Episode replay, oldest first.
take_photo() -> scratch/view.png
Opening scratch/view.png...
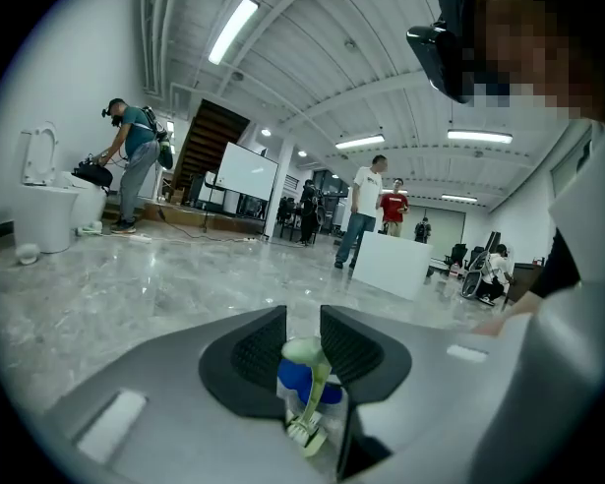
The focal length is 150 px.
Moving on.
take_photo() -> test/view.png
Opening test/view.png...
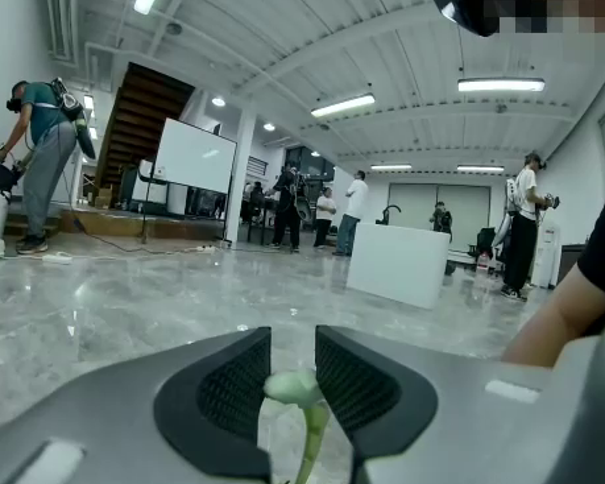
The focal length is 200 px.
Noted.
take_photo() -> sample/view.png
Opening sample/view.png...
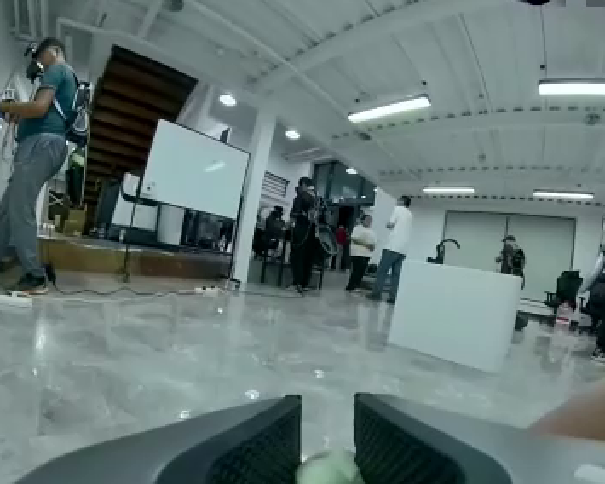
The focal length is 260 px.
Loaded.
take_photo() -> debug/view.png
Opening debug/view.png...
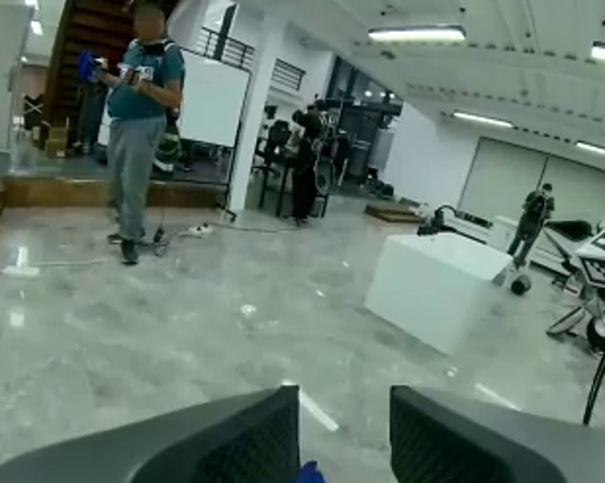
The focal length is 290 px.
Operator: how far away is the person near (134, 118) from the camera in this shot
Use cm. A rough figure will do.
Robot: ~174 centimeters
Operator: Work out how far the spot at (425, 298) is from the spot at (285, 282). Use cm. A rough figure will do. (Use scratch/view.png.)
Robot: ~152 centimeters
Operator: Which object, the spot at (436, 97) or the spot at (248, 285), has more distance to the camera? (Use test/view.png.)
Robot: the spot at (436, 97)
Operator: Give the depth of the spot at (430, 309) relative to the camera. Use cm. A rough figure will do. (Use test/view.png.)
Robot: ~129 centimeters
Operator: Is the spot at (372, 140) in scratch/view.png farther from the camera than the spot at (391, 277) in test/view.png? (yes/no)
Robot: yes
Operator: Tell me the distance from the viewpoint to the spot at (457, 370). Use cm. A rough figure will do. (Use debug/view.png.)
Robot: ~150 centimeters
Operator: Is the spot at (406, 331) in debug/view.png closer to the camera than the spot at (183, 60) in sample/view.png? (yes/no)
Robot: yes
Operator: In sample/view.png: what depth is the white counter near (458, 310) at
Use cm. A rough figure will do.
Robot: ~127 centimeters
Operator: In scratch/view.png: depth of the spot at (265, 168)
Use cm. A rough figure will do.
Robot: ~281 centimeters
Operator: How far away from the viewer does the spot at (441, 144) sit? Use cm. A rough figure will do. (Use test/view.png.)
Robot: ~388 centimeters
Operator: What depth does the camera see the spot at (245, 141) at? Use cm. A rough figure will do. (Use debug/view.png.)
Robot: ~354 centimeters
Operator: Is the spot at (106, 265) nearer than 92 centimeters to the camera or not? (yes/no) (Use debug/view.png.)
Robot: no
